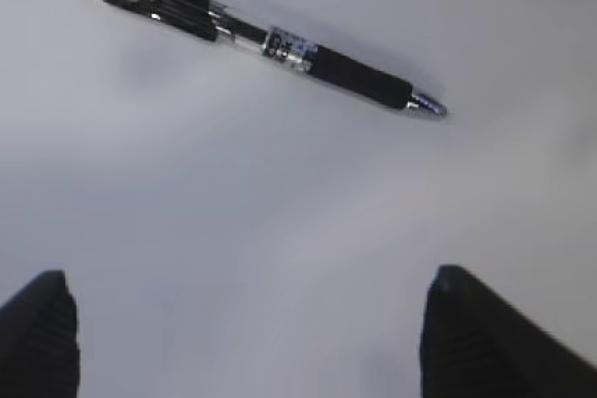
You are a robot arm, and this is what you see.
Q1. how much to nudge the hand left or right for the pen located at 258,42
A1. right 0.7 centimetres

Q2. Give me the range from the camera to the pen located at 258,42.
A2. approximately 24.6 centimetres

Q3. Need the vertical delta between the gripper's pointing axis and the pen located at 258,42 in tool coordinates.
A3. up 0.5 centimetres

